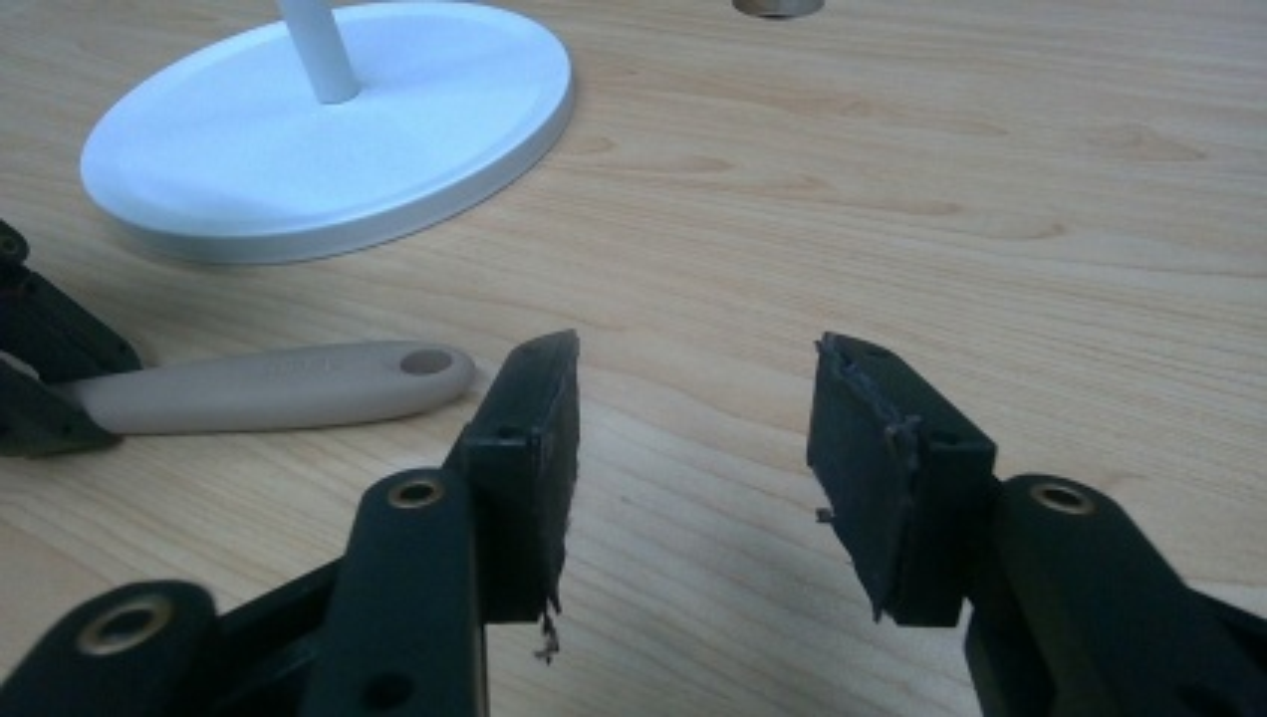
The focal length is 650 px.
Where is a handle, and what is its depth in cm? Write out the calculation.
Pixel: (380, 380)
Edge pixels: (83, 405), (473, 373)
Size in the image = sqrt((473 - 83)^2 + (405 - 373)^2) = 391 px
Actual size: about 10.8 cm
Depth = focal length * actual size / size in the image = 650 * 10.8 / 391 = 18.0 cm
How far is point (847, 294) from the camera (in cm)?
20.5
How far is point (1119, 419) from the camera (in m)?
0.169
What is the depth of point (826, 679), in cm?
13.3
